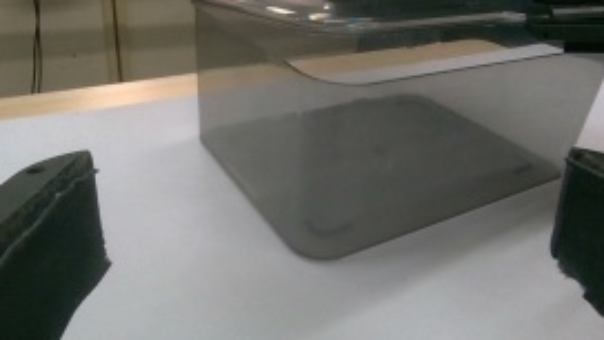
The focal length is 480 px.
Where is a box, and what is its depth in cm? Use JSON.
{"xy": [394, 110], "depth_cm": 21.9}
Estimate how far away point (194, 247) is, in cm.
25.3
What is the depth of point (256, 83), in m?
0.25
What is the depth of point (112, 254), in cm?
24.5
